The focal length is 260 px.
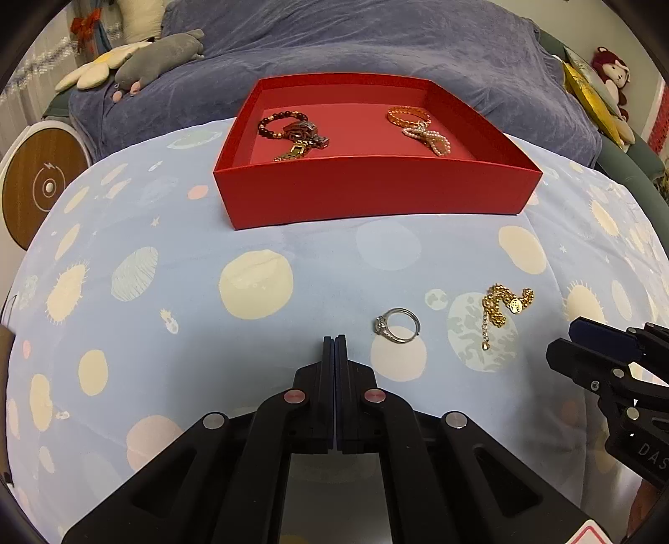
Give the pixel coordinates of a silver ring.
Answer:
(397,326)

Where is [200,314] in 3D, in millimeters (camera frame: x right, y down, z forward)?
(-78, 19, 133)

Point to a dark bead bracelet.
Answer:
(265, 131)

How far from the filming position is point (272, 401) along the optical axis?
2.88 inches

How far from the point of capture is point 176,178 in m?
0.205

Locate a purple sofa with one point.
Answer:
[376,47]

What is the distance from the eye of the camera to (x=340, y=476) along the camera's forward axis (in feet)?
0.303

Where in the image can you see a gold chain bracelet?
(504, 307)

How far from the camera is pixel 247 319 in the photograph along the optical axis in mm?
133

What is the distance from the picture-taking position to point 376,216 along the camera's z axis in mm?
174

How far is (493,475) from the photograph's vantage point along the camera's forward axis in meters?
0.045

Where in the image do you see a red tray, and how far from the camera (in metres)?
(376, 196), 0.158 metres

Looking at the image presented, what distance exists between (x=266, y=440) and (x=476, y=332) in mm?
123

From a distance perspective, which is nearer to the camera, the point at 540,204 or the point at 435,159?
the point at 435,159

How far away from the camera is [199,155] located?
0.227m

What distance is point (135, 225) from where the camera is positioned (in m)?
0.173

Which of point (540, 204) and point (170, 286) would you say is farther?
point (540, 204)

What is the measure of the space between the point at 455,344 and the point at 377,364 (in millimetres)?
45

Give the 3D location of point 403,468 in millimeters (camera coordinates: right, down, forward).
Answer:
(16, 44, 48)

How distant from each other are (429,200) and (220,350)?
0.529ft

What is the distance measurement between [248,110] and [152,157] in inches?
5.88

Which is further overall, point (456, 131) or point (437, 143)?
point (456, 131)
